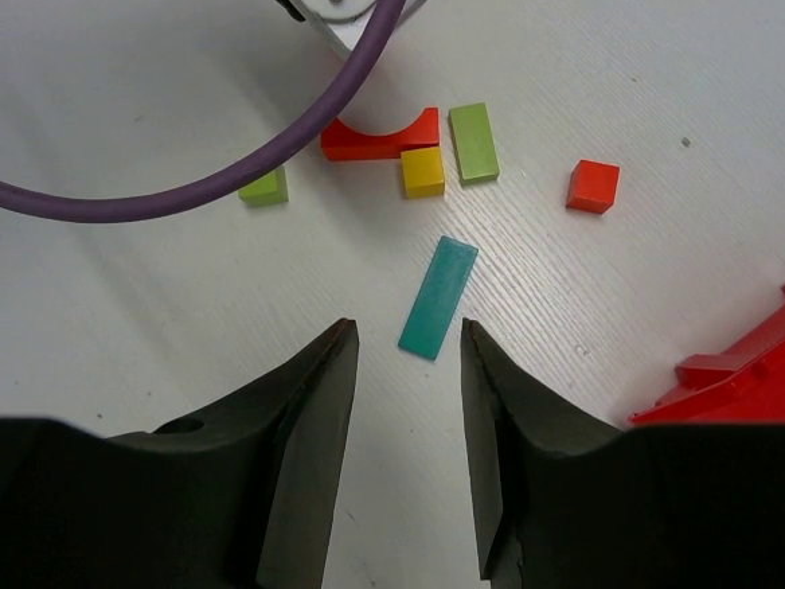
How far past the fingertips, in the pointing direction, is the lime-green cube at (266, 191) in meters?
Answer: The lime-green cube at (266, 191): 0.166m.
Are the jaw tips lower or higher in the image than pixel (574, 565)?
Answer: In the image, the jaw tips appear higher than pixel (574, 565).
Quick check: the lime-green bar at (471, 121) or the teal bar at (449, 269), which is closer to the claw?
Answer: the teal bar
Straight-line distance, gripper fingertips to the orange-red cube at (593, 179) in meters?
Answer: It's 0.219m.
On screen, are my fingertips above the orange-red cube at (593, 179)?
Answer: No.
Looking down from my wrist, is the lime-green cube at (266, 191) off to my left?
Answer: yes
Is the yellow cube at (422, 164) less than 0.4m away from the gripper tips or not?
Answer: yes
